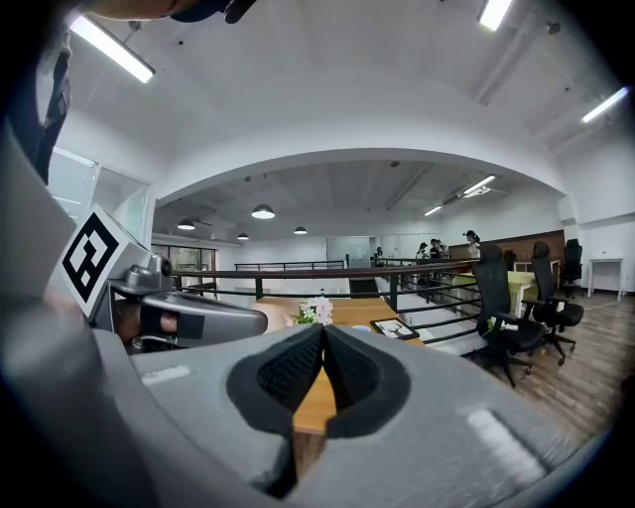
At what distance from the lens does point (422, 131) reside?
4.107 feet

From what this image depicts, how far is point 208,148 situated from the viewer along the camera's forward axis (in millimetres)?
1578

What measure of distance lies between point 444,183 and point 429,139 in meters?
3.77

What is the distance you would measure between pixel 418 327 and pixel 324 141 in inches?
83.60

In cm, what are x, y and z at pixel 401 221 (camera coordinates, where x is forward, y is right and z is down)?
(550.7, 322.9, -108.5)

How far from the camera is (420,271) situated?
1.23 metres

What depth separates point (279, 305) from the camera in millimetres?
1074

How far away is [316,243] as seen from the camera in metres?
6.00

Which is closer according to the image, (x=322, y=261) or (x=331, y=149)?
(x=331, y=149)

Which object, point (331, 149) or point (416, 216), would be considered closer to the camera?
point (331, 149)

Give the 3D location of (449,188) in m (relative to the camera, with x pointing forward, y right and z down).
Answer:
(3.885, 4.344, -2.044)

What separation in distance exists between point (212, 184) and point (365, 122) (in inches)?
81.80

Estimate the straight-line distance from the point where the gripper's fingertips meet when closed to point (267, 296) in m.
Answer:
1.46

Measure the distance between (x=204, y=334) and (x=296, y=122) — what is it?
6.724ft

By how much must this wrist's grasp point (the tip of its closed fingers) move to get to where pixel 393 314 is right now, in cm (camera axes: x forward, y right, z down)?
(69.4, 44.2, 33.6)

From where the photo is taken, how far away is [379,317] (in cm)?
76.7

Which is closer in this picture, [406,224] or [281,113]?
[281,113]

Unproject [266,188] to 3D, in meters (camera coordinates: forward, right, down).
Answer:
(4.038, -1.570, -1.772)

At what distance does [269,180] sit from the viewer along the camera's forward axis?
3.70 meters

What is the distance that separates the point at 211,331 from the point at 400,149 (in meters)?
1.86

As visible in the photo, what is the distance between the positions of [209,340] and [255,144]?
6.663ft

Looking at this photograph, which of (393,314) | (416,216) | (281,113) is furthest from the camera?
(416,216)

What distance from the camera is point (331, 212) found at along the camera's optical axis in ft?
18.84

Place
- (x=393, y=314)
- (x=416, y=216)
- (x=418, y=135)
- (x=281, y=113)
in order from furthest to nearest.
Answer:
(x=416, y=216) > (x=281, y=113) > (x=418, y=135) > (x=393, y=314)

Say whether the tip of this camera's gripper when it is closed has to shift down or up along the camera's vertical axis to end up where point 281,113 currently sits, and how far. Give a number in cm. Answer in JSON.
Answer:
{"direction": "up", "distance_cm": 173.4}

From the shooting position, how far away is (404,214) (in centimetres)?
549.8

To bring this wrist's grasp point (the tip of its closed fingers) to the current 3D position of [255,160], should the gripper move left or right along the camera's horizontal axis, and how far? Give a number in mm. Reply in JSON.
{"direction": "left", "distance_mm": 727}
